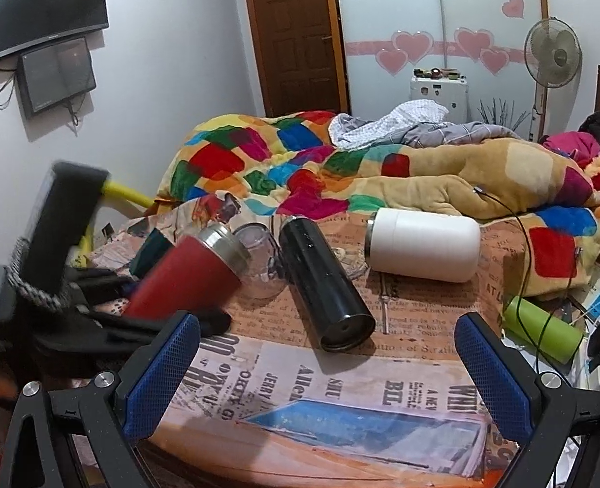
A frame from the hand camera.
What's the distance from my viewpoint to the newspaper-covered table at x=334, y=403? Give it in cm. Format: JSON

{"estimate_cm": 28.1}

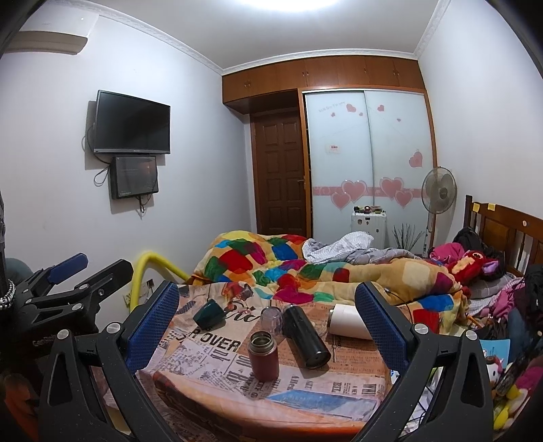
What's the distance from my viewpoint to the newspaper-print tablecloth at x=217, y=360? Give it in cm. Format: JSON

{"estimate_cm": 44.4}

